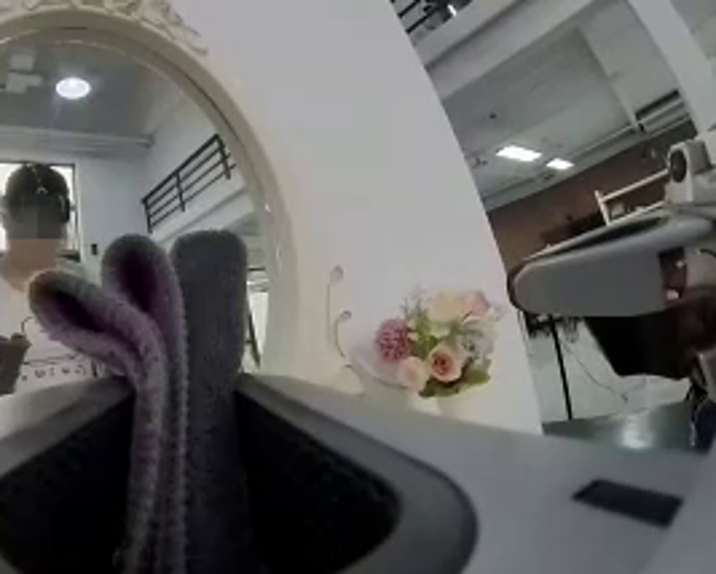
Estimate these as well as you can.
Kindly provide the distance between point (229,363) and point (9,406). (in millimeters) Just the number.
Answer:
54
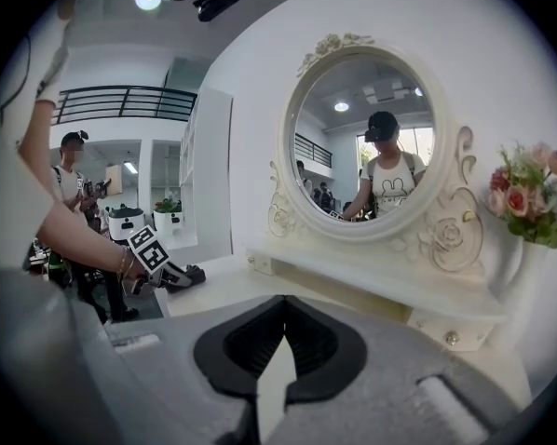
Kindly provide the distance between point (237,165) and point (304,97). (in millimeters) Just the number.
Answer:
571
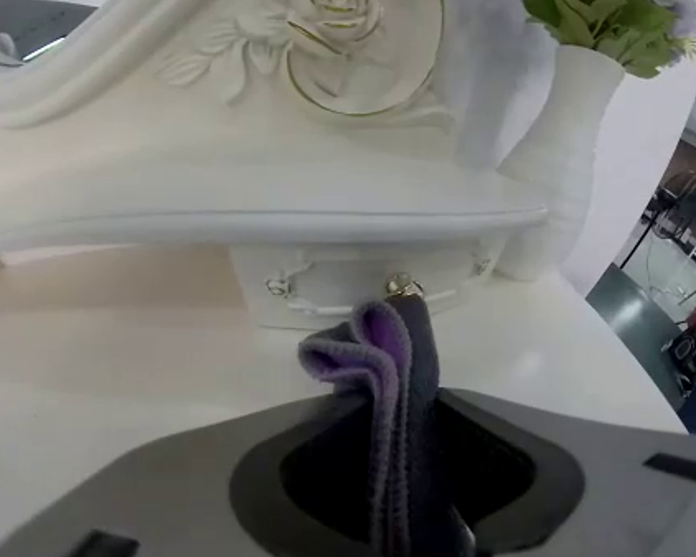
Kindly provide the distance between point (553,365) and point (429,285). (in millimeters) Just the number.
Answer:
117
